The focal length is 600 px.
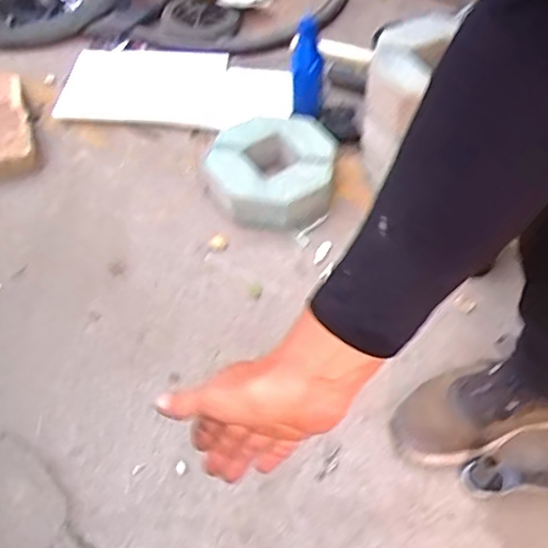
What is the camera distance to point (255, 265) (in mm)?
892

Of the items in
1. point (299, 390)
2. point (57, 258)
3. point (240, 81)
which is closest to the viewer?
point (299, 390)

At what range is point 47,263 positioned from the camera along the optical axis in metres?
0.89

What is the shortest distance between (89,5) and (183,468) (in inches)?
38.02

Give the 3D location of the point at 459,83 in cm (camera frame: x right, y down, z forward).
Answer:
(9.5, -9.8, 30.3)

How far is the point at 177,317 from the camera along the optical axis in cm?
84.7

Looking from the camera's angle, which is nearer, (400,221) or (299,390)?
(400,221)

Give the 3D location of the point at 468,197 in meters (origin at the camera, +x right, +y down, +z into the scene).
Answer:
(0.102, -0.040, 0.311)

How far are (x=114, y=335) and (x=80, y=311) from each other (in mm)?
62

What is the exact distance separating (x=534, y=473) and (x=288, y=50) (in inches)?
33.85

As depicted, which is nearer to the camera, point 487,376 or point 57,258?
point 487,376

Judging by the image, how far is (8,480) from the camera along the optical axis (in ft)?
2.41

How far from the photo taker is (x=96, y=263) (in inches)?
35.03

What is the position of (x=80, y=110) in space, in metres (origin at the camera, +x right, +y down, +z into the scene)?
(-0.342, -0.290, 1.062)

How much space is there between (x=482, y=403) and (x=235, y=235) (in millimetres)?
431

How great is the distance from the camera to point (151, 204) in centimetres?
97.0

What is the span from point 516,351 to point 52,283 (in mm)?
632

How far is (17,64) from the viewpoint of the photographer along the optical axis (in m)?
1.10

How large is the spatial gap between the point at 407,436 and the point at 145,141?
65.8cm

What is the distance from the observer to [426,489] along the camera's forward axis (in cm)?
70.5

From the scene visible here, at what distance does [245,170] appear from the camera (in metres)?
0.93

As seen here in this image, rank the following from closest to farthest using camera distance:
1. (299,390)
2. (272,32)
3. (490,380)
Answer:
(299,390) → (490,380) → (272,32)

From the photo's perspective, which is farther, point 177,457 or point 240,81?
point 240,81
